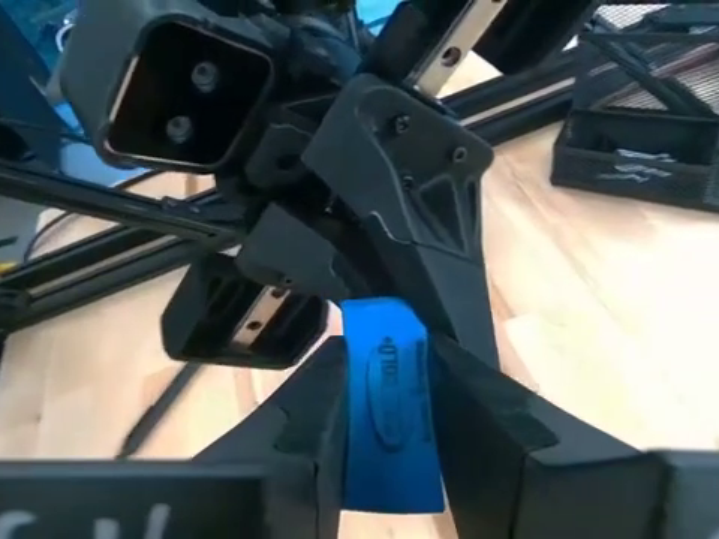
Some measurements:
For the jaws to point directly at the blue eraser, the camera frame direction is down.
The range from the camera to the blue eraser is 91 millimetres.
